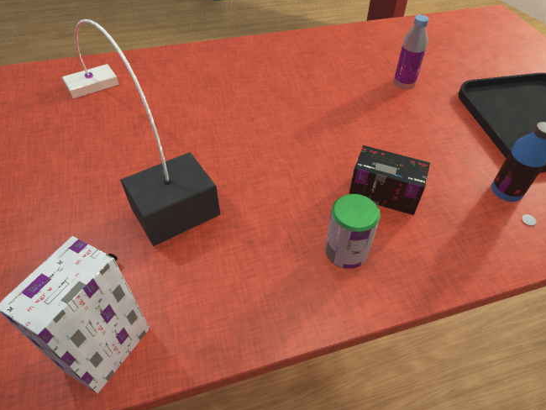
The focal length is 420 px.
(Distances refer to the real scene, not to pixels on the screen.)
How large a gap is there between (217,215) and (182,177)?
95 mm

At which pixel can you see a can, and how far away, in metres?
(351,230), 0.617 metres

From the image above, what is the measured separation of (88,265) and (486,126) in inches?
33.16

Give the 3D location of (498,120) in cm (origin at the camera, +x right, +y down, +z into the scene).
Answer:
(51.6, -19.3, 95.0)

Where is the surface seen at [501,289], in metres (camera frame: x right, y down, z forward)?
(0.371, 0.137, 0.672)

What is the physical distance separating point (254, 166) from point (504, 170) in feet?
1.56

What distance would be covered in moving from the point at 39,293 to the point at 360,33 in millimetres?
1071

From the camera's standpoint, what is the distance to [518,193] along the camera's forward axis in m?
0.78

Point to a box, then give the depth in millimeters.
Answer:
[390,179], 730 millimeters

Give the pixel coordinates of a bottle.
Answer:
[523,163]

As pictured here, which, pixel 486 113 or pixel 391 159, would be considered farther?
pixel 486 113

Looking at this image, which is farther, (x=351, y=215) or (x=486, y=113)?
(x=486, y=113)

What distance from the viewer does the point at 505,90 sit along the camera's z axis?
3.371ft

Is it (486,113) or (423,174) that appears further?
(486,113)

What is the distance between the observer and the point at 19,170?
843 millimetres

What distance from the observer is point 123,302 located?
0.54 metres

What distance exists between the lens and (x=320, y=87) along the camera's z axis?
3.384 feet

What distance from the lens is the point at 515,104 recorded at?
99.0 cm

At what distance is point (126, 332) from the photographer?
578 mm

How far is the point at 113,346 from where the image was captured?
0.56m
